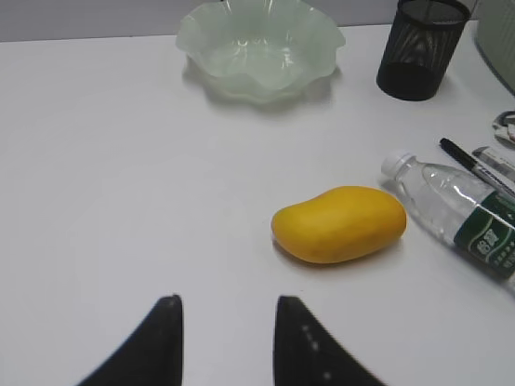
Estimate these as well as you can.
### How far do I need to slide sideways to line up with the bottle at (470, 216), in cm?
21.6cm right.

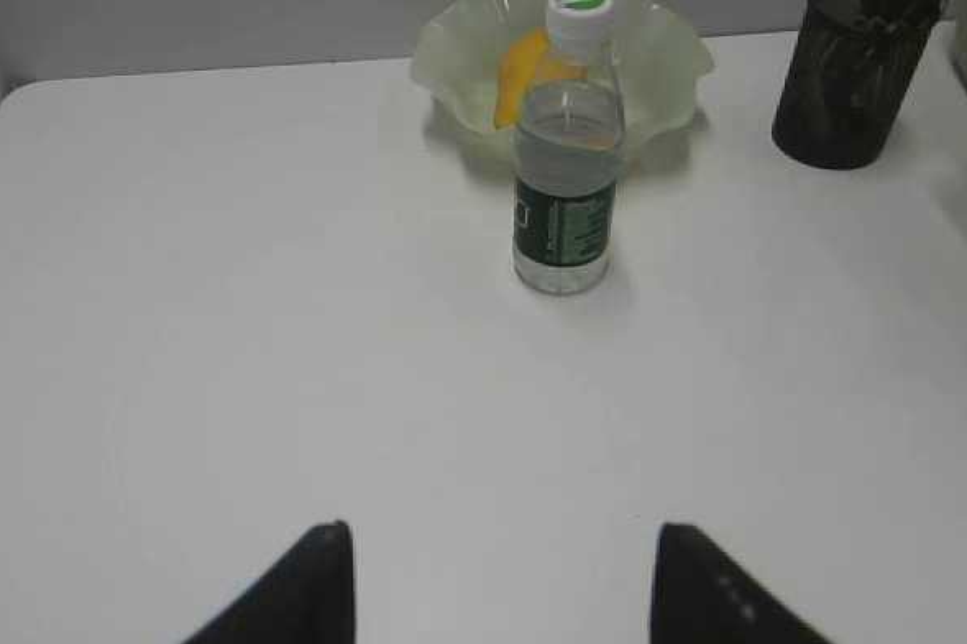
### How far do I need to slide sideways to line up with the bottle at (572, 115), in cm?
4.1cm right.

